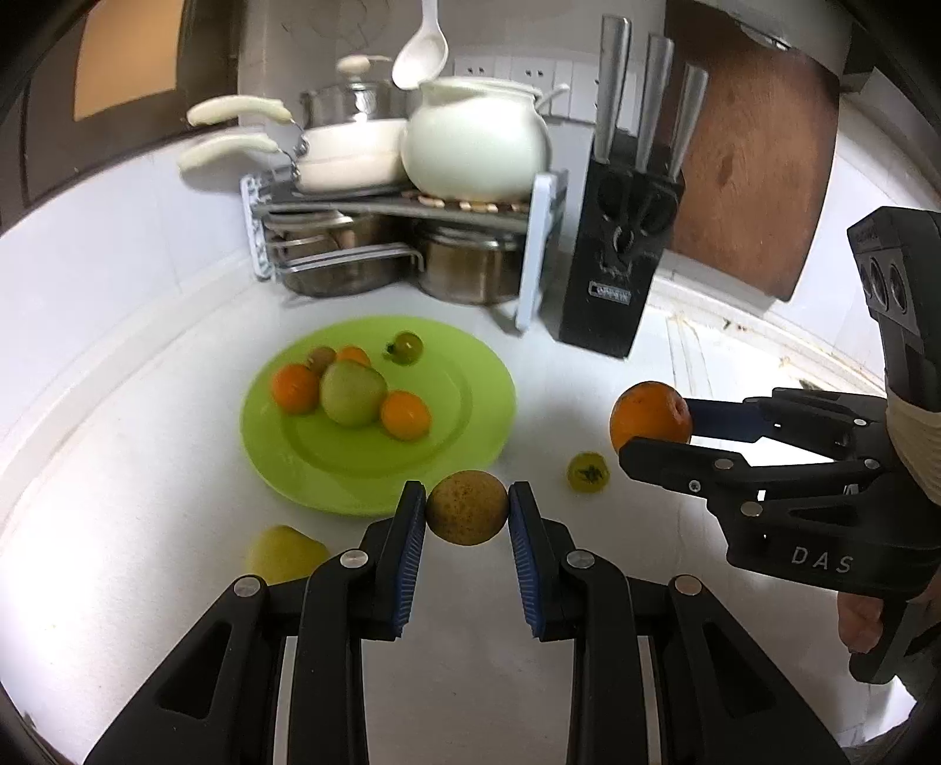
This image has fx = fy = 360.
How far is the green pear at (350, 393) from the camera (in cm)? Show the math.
Physical size ≈ 4.5 cm
Endpoints: (340, 424), (361, 364)
Apparent size = √((361 − 340)² + (424 − 364)²) = 64 px
Depth = focal length × physical size / apparent size = 360 × 4.5 / 64 = 25.3 cm
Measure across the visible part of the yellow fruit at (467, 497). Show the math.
Physical size ≈ 2.5 cm
Endpoints: (467, 471), (467, 545)
Apparent size = 545 − 471 = 74 px
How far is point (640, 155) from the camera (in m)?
0.22
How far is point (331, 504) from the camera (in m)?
0.20
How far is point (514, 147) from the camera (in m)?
0.27
